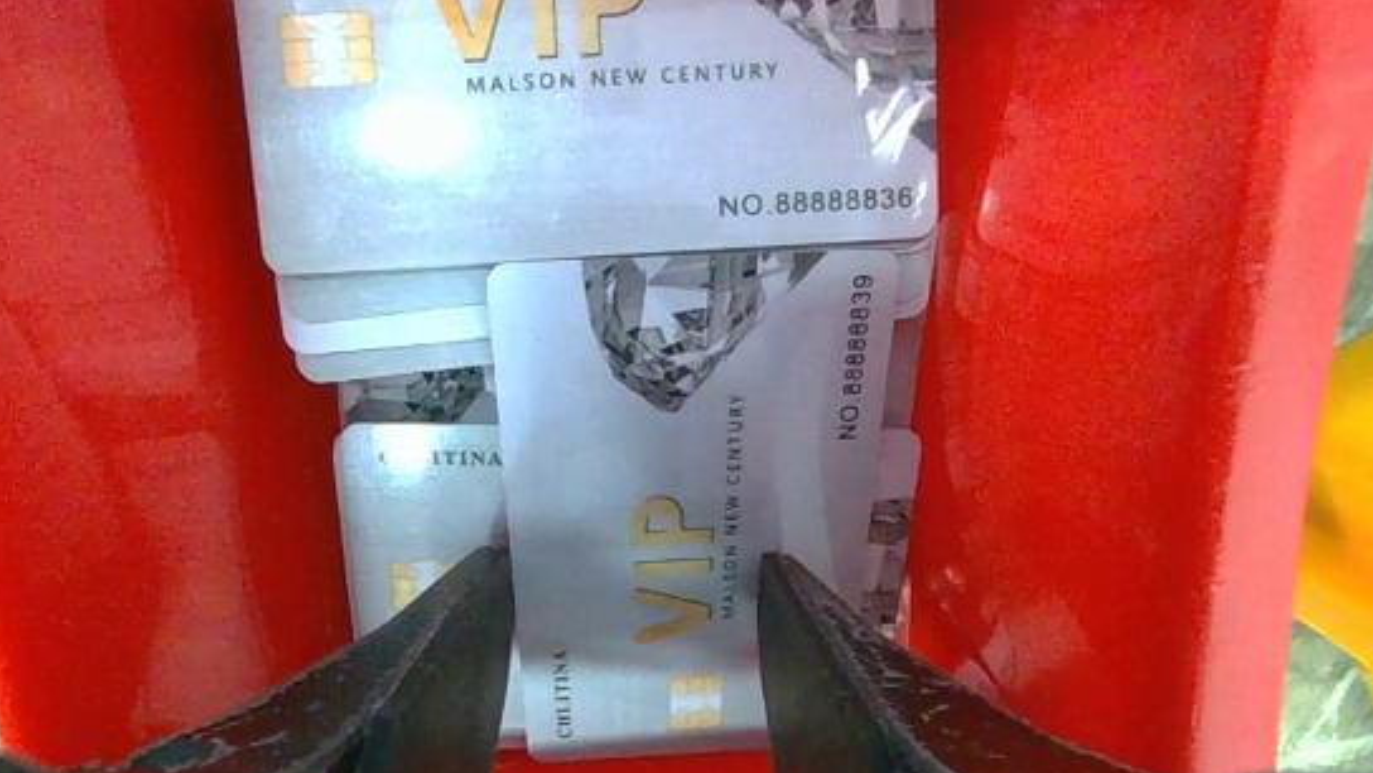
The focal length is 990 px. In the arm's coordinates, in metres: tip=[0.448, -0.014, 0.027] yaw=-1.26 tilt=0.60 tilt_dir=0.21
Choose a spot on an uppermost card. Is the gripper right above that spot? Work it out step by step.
Uppermost card: pixel (531, 49)
Spot straight below the gripper: (651, 572)
Gap right in the picture ≈ -0.014 m
Gap up in the picture ≈ 0.073 m
Picture right, in the arm's axes = (cos(yaw), sin(yaw)) = (cos(-1.26), sin(-1.26)) = (0.306, -0.952)
Picture up, in the arm's axes = (-sin(yaw), cos(yaw)) = (0.952, 0.306)
Move = gap right × picture right + gap up × picture up = -0.014 × (0.306, -0.952) + 0.073 × (0.952, 0.306) = (0.065, 0.036) m
Goal = tip + move = (0.448, -0.014) + (0.065, 0.036) = (0.513, 0.022) m
Distance to move = √(0.065² + 0.036²) = 0.074 m
Lined up (within 0.02 m)? 0.074 ≥ 0.02, so no
